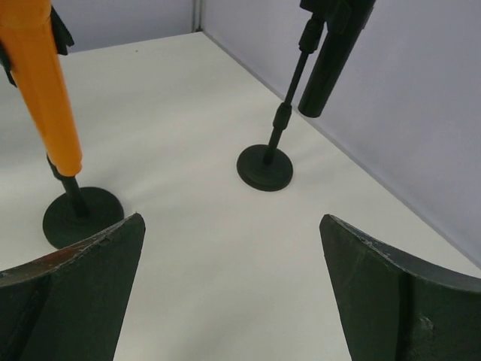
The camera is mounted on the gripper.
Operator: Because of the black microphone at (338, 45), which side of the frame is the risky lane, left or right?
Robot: Right
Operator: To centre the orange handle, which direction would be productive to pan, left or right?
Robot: Left
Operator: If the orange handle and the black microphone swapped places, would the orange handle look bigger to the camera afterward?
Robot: No
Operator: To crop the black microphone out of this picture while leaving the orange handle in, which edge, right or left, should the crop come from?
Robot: Right
